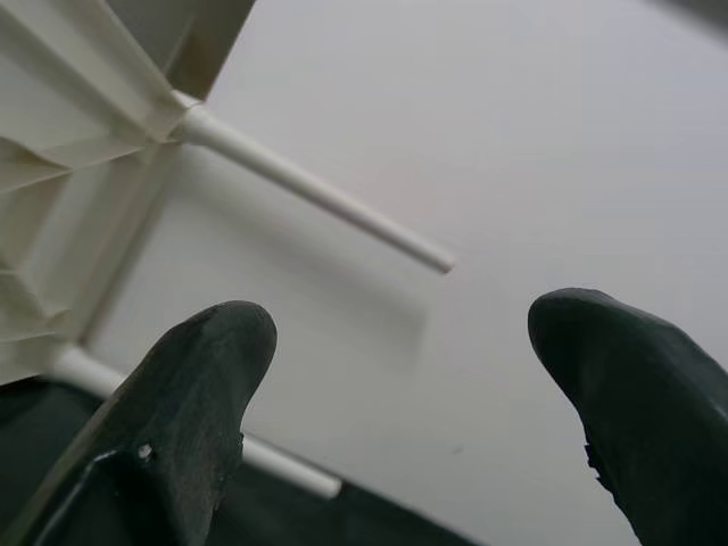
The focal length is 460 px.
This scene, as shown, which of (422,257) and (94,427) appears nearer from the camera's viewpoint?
(94,427)

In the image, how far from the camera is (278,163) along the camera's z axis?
497mm

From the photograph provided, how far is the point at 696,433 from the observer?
0.200ft

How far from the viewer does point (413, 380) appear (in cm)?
55.9

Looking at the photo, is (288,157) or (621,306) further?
(288,157)

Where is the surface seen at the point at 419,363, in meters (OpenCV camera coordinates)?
(0.068, 0.118, 0.560)

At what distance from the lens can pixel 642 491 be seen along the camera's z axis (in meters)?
0.070

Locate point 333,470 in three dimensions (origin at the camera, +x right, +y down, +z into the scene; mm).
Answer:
(-35, 241, 542)

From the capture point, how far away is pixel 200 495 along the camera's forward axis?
6.7cm

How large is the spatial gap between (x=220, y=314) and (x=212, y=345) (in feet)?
0.035

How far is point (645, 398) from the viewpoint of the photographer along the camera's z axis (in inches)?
2.76

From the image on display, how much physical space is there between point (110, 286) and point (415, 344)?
0.363 metres

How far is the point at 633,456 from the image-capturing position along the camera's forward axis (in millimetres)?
72

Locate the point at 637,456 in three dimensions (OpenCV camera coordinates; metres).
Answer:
(0.043, 0.030, 0.071)

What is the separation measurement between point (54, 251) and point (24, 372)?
144mm

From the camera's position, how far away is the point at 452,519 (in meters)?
0.551

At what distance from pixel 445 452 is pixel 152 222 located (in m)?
0.443

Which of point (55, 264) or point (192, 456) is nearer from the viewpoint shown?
point (192, 456)

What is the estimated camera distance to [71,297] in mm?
512

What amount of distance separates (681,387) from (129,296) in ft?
1.848
